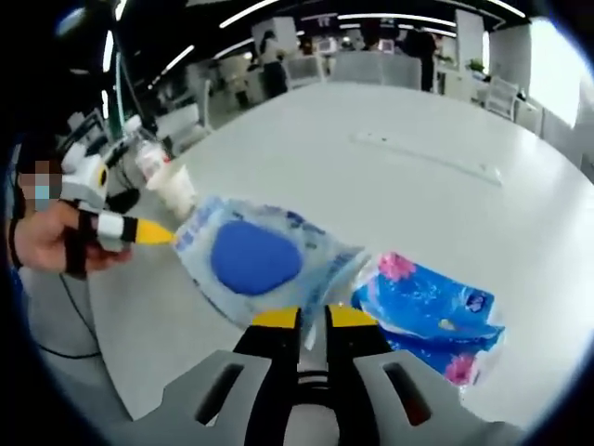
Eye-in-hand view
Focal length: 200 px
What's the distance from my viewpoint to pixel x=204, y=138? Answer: 51.6 cm.
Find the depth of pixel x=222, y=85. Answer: 320.7 cm.
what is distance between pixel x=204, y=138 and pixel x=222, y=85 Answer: 397.6 cm.
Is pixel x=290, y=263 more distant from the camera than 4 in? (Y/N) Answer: Y.
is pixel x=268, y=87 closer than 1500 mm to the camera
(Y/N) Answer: N.
